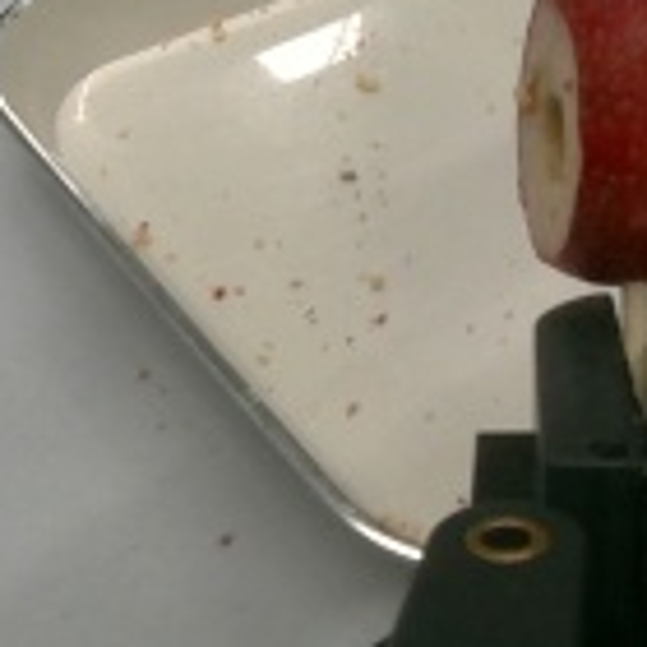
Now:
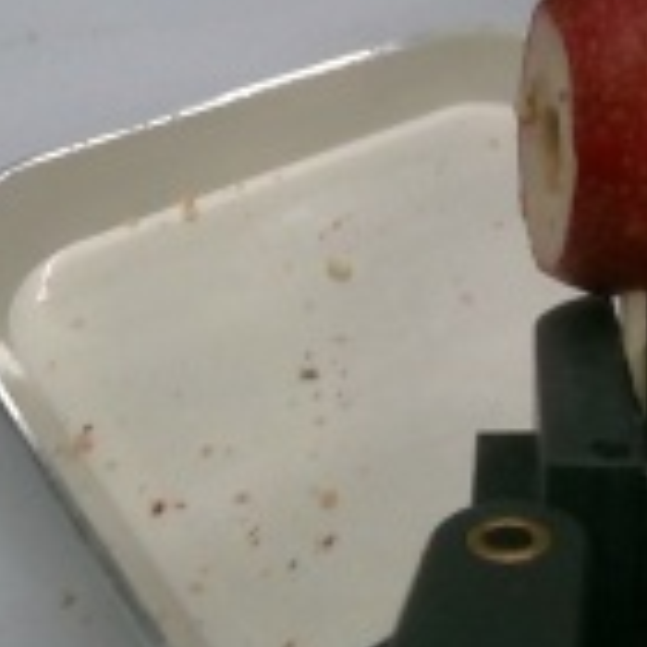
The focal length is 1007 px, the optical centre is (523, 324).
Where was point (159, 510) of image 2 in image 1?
[220, 295]
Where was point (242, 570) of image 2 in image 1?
[303, 345]
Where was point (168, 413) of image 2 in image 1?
[219, 212]
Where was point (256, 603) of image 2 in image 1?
[319, 372]
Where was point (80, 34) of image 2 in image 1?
out of view
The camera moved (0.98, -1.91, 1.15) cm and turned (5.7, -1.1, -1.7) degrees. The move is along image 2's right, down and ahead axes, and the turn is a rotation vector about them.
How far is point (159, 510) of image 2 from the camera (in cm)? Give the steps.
Same point in image 1: (220, 295)
Lens distortion: small
Corrected for the turn = (220, 295) rotated by (-5.7, 1.1, 1.7) degrees = (240, 387)
Disparity in y = 387 - 510 = -123 px
Pixels from centre = 387 - 324 = 63 px
Depth = (focal length * move down - pixels from centre * move ahead) / disparity = (1007 * (-1.91) - 63 * 1.15) / (-123) = (-1923.37 - 72.45) / (-123) = -1995.82 / (-123) = 16.2 cm
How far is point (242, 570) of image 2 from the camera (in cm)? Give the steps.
Same point in image 1: (303, 345)
Lens distortion: small
Corrected for the turn = (303, 345) rotated by (-5.7, 1.1, 1.7) degrees = (320, 439)
Disparity in y = 439 - 570 = -131 px
Pixels from centre = 439 - 324 = 115 px
Depth = (focal length * move down - pixels from centre * move ahead) / disparity = (1007 * (-1.91) - 115 * 1.15) / (-131) = (-1923.37 - 132.25) / (-131) = -2055.62 / (-131) = 15.7 cm
